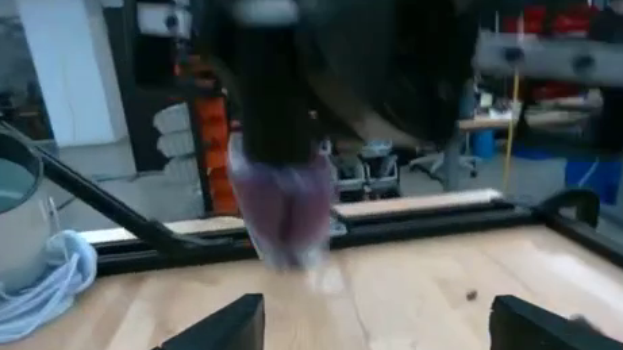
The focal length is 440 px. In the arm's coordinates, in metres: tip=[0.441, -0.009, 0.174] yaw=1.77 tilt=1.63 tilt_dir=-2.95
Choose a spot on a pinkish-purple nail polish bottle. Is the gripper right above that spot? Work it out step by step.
Pinkish-purple nail polish bottle: pixel (283, 204)
Spot straight below the gripper: (374, 309)
Gap right in the picture ~ -0.020 m
Gap up in the picture ~ -0.001 m
Picture right, in the arm's axes = (cos(yaw), sin(yaw)) = (cos(1.77), sin(1.77)) = (-0.198, 0.980)
Picture up, in the arm's axes = (-sin(yaw), cos(yaw)) = (-0.980, -0.198)
Move = gap right * picture right + gap up * picture up = -0.020 * (-0.198, 0.980) + (-0.001) * (-0.980, -0.198) = (0.005, -0.019) m
Target = tip + move = (0.441, -0.009) + (0.005, -0.019) = (0.446, -0.028) m
Distance to move = sqrt(0.005**2 + (-0.019)**2) = 0.01965 m
Lined up (within 0.02 m)? 0.01965 < 0.02, so yes
